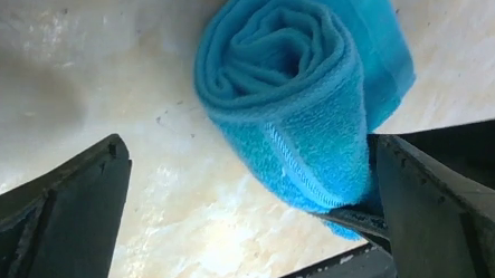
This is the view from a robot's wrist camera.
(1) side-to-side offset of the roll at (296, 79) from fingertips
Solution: 1.4 cm right.
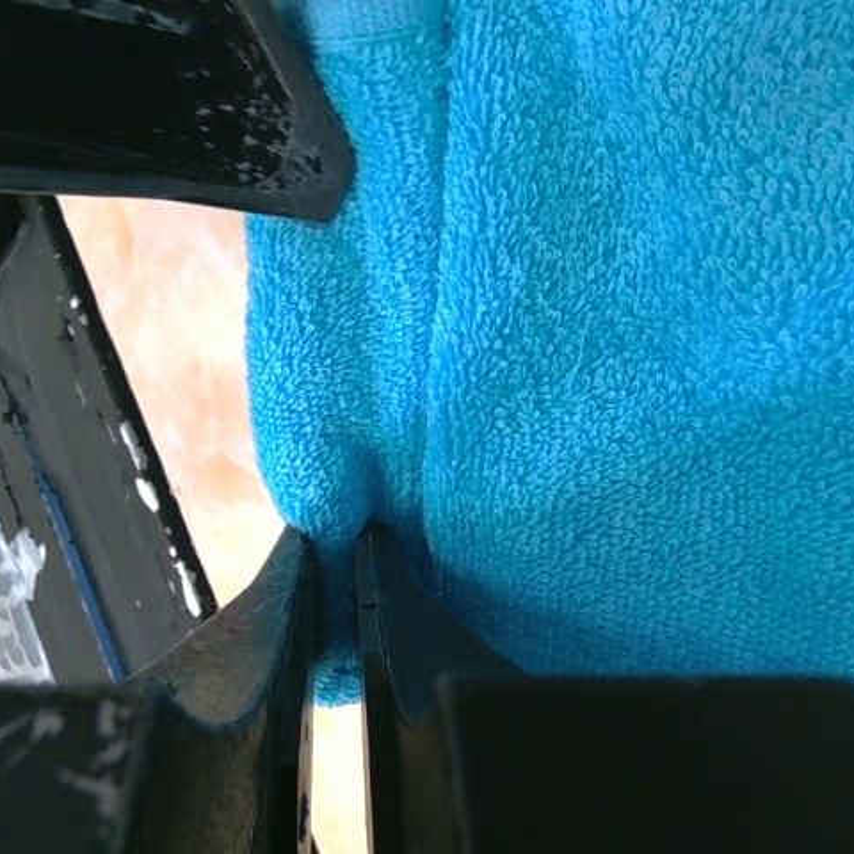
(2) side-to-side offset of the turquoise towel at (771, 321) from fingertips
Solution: 5.5 cm right.
